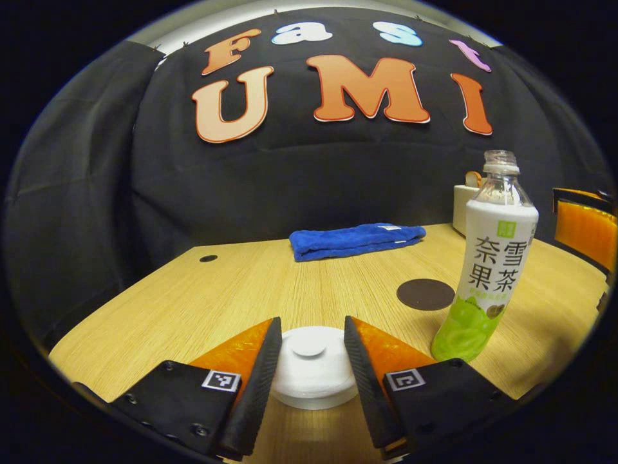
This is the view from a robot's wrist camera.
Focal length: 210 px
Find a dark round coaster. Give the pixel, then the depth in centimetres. [425, 294], 28 centimetres
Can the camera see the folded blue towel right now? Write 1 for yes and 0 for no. 1
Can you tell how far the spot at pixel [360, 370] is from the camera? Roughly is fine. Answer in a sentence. That's 8 centimetres.
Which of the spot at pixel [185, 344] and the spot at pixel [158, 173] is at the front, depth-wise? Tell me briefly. The spot at pixel [185, 344], it seems.
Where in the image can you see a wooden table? [257, 283]
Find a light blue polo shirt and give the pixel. I can't find the light blue polo shirt in this picture.
